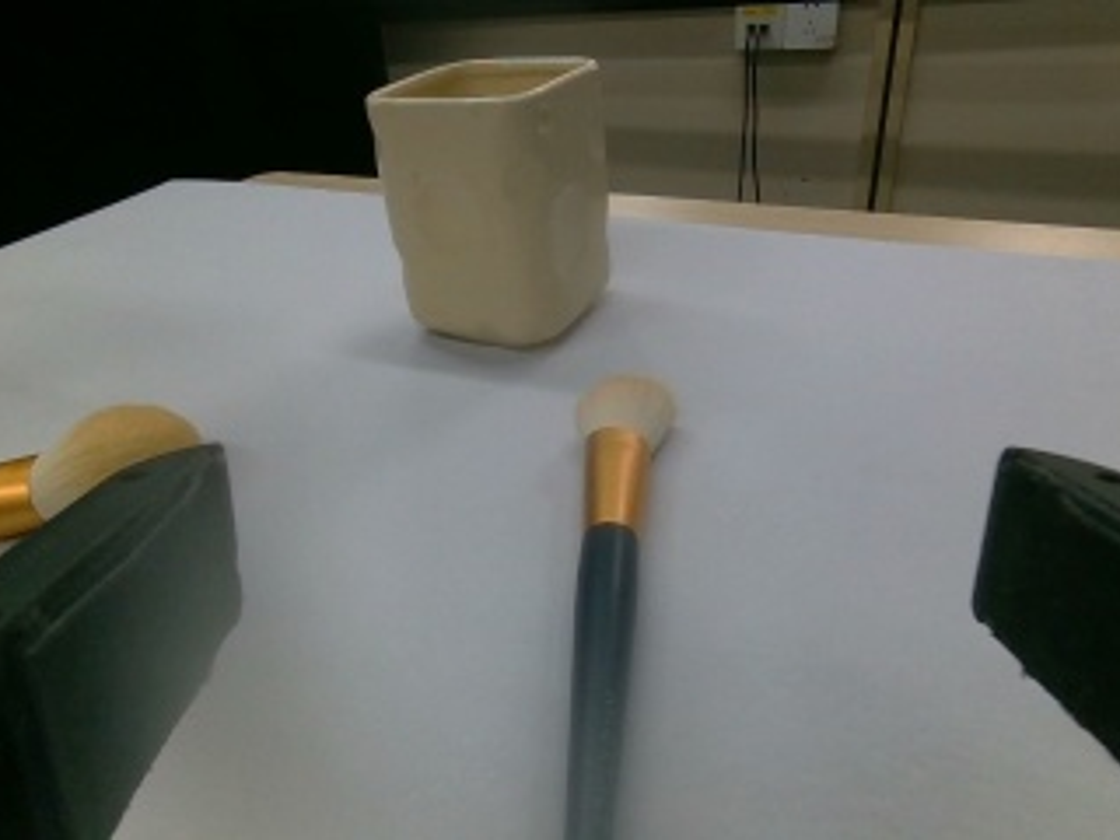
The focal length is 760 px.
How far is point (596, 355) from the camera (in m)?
0.333
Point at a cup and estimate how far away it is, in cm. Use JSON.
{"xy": [491, 152], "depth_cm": 29.0}
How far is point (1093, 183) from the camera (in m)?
1.256
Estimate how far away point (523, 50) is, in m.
1.553
